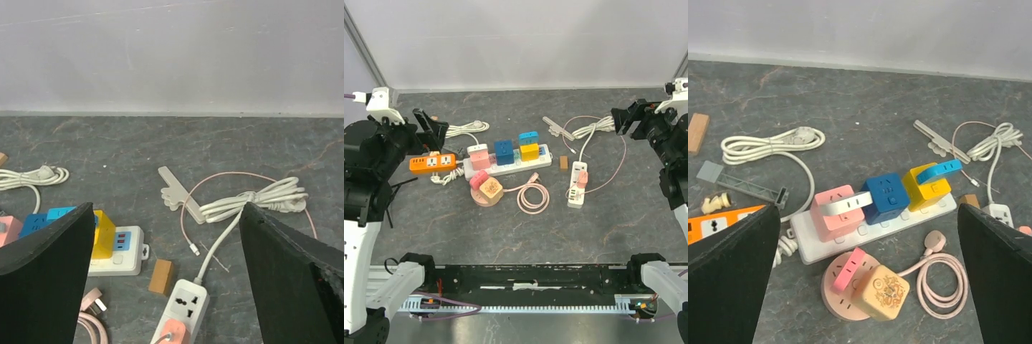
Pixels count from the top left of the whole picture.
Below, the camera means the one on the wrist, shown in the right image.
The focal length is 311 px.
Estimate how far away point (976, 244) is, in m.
0.12
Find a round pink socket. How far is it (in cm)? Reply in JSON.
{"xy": [835, 299], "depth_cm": 44.9}
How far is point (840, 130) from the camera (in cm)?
62.4
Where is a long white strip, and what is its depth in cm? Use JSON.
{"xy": [805, 247], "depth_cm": 46.8}
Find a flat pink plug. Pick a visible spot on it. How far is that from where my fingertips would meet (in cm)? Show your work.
Where the fingertips would meet: pixel (867, 211), depth ~ 14.9 cm
Flat pink plug: pixel (848, 269), depth ~ 41.8 cm
Ahead = object depth - fingertip depth = 41.8 - 14.9 = 26.9 cm
Right of the fingertips ~ -2.9 cm
Down from the fingertips ~ 11.1 cm
Distance = sqrt(ahead**2 + right**2 + down**2) = sqrt(26.9**2 + (-2.9)**2 + 11.1**2) = 29.2 cm
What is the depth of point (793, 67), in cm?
66.3
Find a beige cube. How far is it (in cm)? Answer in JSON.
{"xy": [881, 292], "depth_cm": 41.6}
